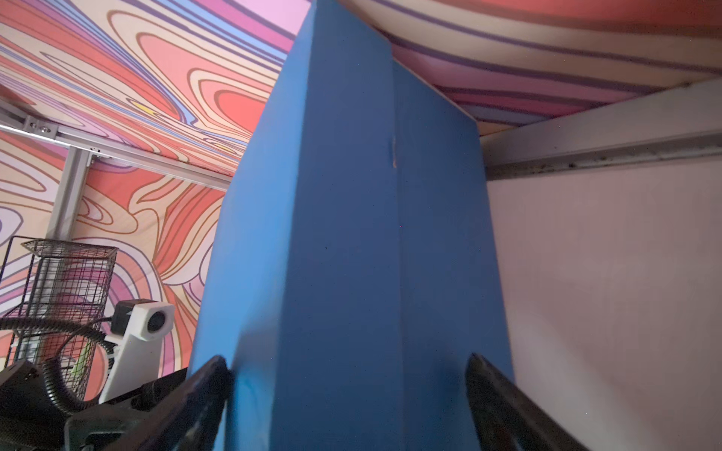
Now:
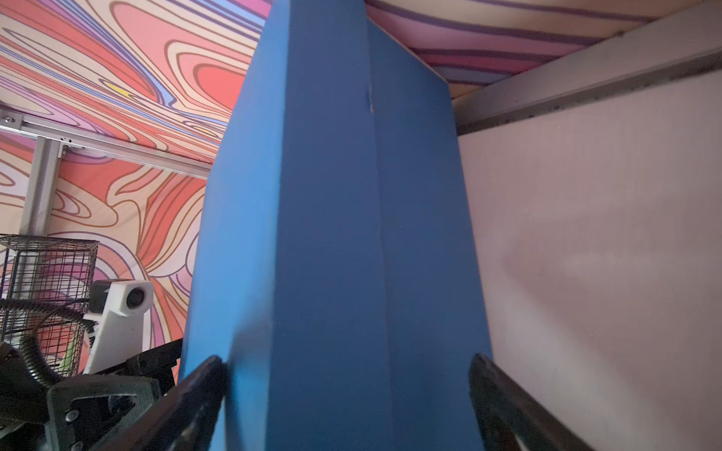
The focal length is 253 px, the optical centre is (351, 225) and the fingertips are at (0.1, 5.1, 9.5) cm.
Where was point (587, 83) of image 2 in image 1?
[642, 138]
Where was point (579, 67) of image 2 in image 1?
[633, 116]
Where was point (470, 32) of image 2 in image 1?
[504, 74]
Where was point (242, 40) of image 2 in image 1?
[263, 71]
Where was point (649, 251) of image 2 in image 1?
out of view
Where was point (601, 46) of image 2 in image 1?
[662, 96]
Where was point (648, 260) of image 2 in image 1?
out of view
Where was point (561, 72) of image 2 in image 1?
[611, 120]
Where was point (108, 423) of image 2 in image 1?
out of view
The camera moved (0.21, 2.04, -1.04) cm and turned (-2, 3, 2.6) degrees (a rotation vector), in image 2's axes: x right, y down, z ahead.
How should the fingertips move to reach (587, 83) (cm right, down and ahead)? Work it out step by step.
Same point in image 1: (642, 138)
Lens distortion: small, but non-square pixels can throw off triangulation
Depth: about 12.1 cm
Right of the camera: about 11.4 cm
Down from the camera: about -6.3 cm
From the fingertips = (right, down, depth) - fingertips = (11.4, -6.3, 12.1) - (0.1, 5.1, 9.5) = (11.3, -11.4, 2.6) cm
Would the fingertips close on that exact spot? no
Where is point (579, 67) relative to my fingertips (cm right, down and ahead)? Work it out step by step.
Same point in image 1: (633, 116)
Lens distortion: small, but non-square pixels can throw off triangulation
Depth: about 12.6 cm
Right of the camera: about 11.4 cm
Down from the camera: about -7.3 cm
From the fingertips = (right, down, depth) - fingertips = (11.4, -7.3, 12.6) - (0.1, 5.1, 9.5) = (11.3, -12.4, 3.1) cm
Would the fingertips close on that exact spot? no
